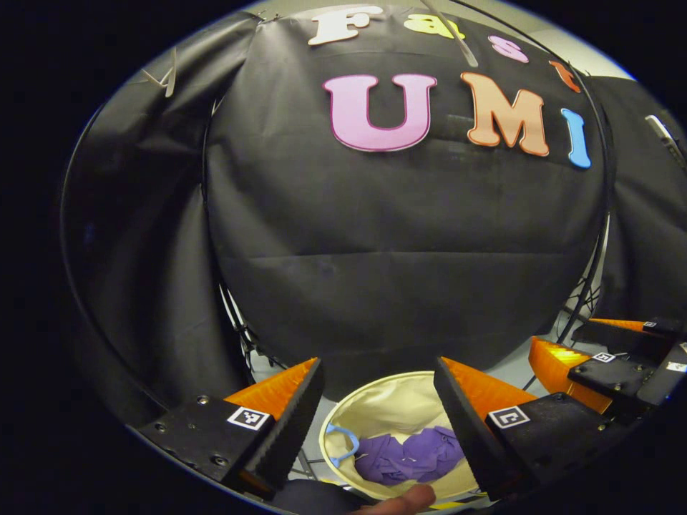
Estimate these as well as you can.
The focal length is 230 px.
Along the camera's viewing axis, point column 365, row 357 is 0.680m out.
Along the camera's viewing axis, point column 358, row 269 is 0.565m out.
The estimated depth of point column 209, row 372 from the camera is 0.452m.
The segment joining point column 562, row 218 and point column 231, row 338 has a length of 1.044m.
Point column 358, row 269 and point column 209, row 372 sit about 0.516m from each other.
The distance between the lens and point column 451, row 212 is 0.522m.
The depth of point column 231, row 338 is 0.581m.
